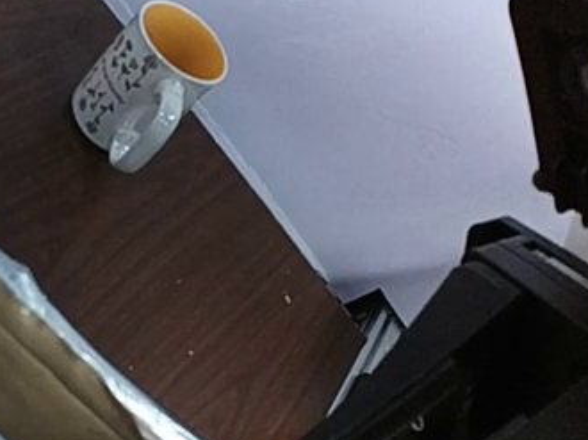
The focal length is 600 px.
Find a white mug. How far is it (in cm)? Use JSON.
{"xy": [143, 116], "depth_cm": 46.0}
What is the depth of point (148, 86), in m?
0.450
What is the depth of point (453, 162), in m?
0.589
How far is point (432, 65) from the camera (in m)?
0.553
